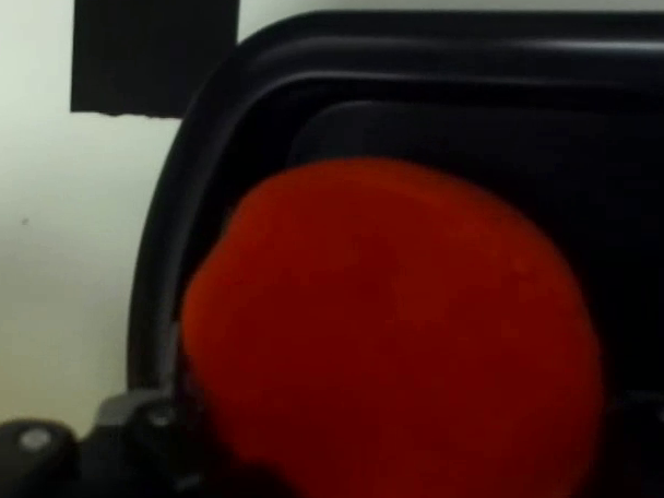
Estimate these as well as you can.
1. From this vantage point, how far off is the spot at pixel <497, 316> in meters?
0.141 m
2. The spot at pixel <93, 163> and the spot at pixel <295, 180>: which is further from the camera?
the spot at pixel <93, 163>
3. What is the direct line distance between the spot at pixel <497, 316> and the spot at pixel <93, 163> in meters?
0.126 m
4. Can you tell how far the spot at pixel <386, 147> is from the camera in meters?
0.182 m
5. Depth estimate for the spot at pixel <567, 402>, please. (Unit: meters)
0.138 m
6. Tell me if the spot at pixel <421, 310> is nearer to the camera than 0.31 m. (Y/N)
Y
